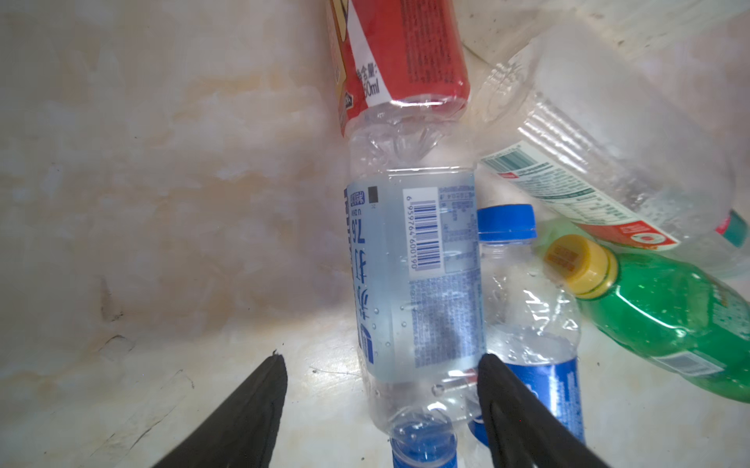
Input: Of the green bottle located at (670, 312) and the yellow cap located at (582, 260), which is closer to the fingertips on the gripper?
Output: yellow cap
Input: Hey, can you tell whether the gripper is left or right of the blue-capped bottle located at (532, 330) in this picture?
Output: left
